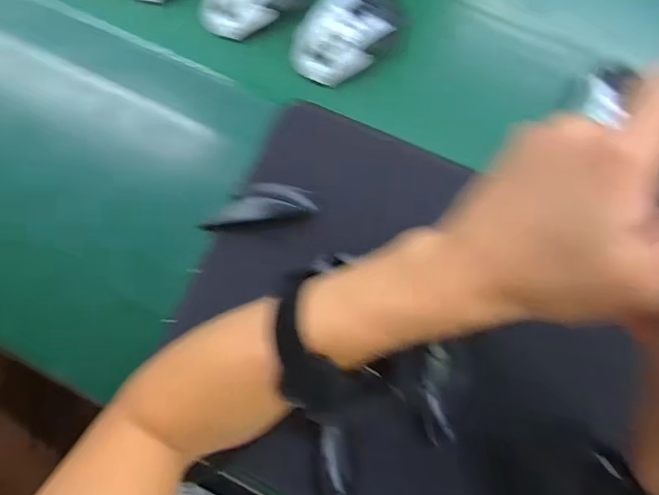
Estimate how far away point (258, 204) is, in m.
0.385
